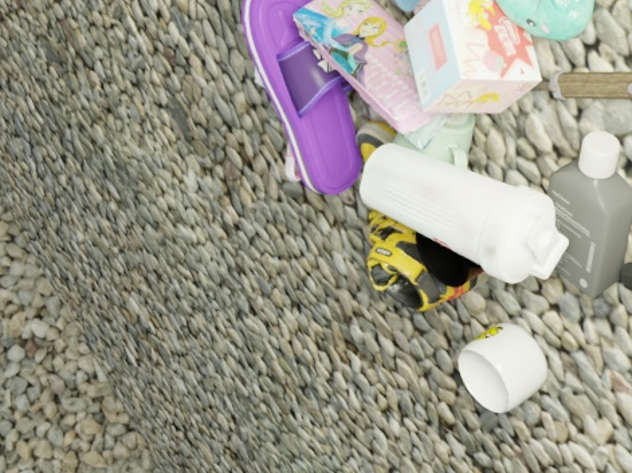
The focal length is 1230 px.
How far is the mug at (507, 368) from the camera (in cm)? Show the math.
Opposite edges: (468, 392), (536, 340)
Actual size parallel to the image plane ≈ 10.2 cm
Apparent size = √((536 - 468)² + (392 - 340)²) = 86 px
Depth = focal length × actual size / apparent size = 1230 × 10.2 / 86 = 145.9 cm
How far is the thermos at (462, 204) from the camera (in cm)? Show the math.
Opposite edges: (363, 165), (562, 255)
Actual size parallel to the image plane ≈ 22.0 cm
Apparent size = √((562 - 363)² + (255 - 165)²) = 218 px
Depth = focal length × actual size / apparent size = 1230 × 22.0 / 218 = 124.1 cm
